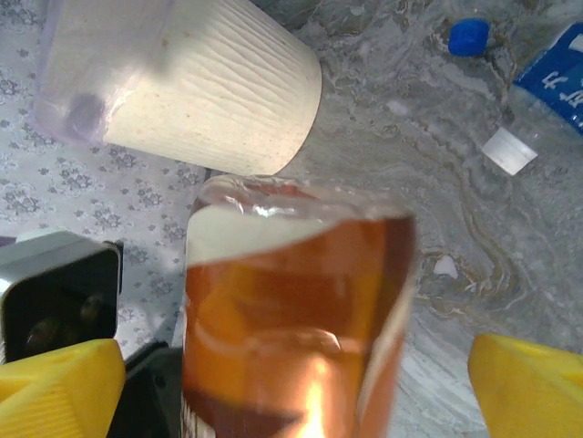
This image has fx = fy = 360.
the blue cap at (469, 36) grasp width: 3.1 cm
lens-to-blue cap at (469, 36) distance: 29.3 cm
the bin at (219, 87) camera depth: 39.1 cm
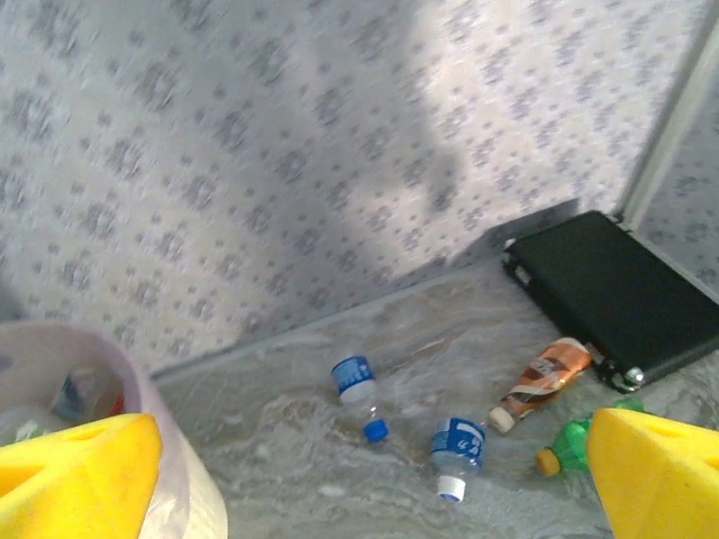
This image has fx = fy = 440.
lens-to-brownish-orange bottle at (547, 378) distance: 59.5 cm
